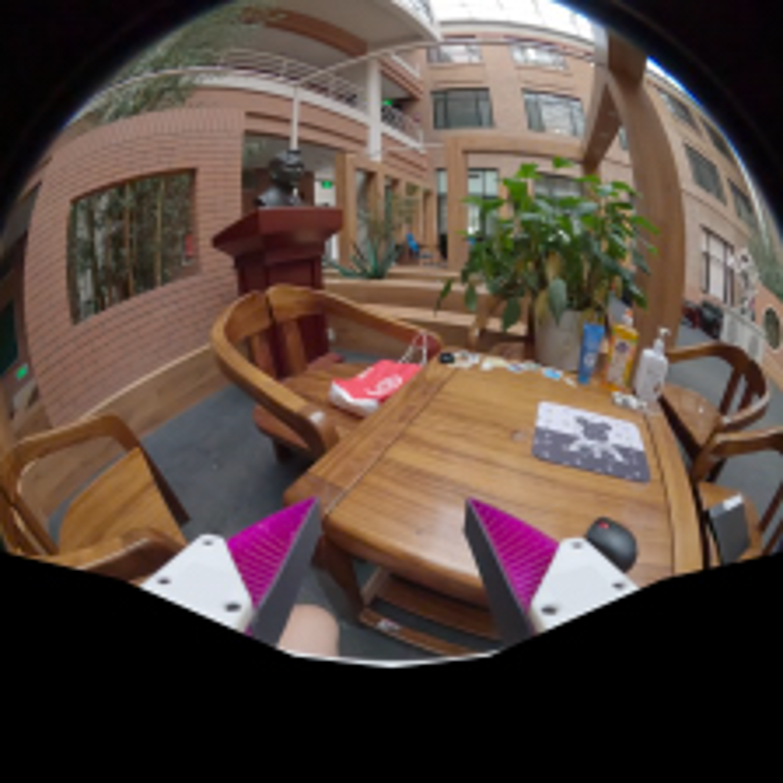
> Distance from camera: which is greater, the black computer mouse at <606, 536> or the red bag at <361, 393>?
The red bag
